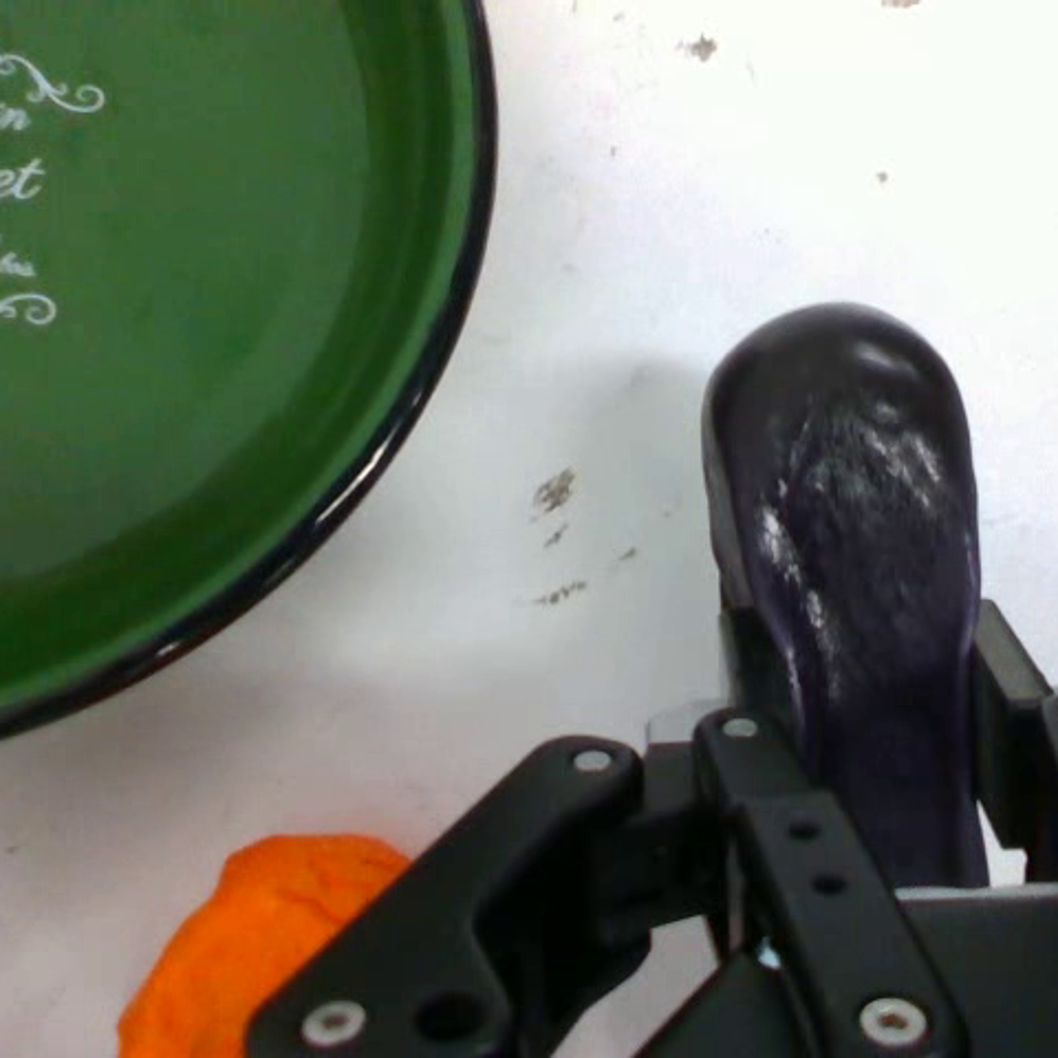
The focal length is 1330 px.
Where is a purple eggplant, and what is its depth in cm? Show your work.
Pixel: (858, 554)
Edge pixels: (728, 609), (979, 590)
Span in the image = sqrt((979 - 728)^2 + (609 - 590)^2) = 252 px
Actual span ≈ 3.4 cm
Distance from the camera = focal length * actual span / span in the image = 1330 * 3.4 / 252 = 17.9 cm
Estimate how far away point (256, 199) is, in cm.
25.8
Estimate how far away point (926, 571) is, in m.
0.18
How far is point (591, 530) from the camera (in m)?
0.26
